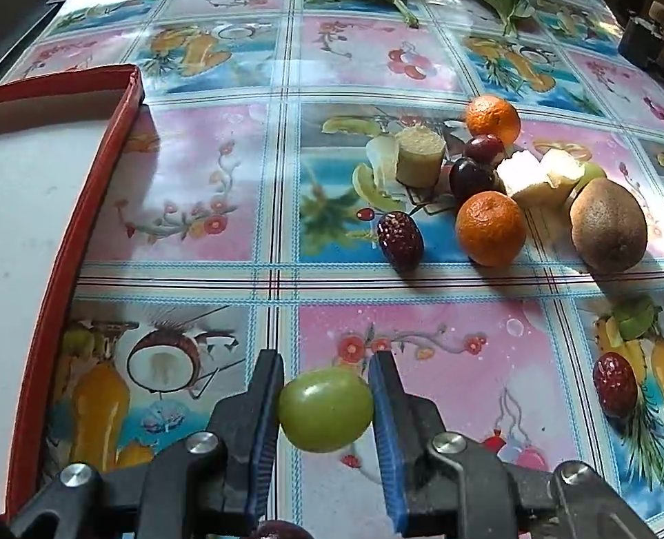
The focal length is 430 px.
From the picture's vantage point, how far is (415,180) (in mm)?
229

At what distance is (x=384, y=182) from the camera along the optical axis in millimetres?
236

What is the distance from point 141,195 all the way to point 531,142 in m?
0.259

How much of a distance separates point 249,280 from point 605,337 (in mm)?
186

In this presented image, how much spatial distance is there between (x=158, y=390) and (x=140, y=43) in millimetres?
316

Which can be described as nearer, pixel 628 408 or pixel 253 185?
pixel 628 408

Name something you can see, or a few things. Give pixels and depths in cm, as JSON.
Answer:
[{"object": "tablecloth", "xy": [469, 360], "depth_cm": 18.1}, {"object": "green grape", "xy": [325, 409], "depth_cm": 10.4}]

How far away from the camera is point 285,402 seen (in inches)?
4.21

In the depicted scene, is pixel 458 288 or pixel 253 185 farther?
pixel 253 185

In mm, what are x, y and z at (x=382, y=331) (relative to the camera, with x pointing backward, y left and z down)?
(-187, -22, 27)

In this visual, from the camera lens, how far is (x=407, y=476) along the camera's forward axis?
2.93 inches

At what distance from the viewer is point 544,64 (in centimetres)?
34.4

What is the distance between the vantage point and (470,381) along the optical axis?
0.176m

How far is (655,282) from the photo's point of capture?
8.32 inches

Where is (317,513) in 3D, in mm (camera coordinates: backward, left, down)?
(-143, 5, 93)

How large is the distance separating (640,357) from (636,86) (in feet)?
1.148

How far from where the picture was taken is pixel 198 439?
8.0cm

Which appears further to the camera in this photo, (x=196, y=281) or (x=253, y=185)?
(x=253, y=185)
